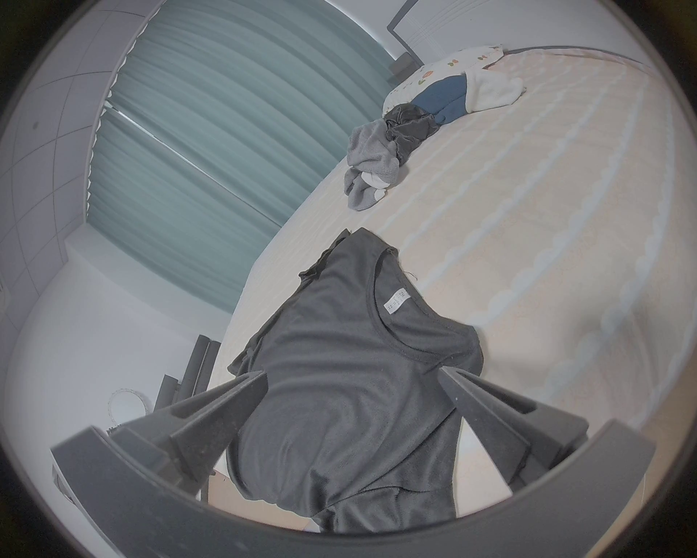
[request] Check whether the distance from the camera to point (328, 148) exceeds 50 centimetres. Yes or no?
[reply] Yes.
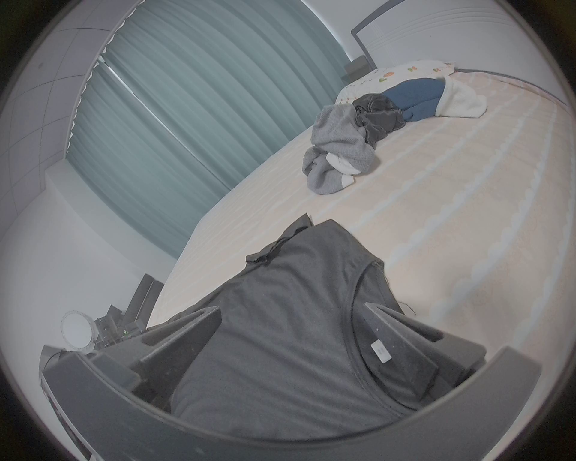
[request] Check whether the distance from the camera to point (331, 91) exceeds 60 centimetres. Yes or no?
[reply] Yes.
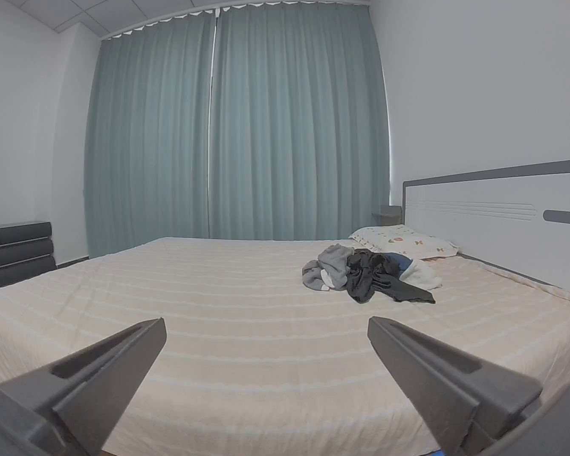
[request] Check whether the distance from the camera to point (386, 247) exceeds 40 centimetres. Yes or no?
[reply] Yes.
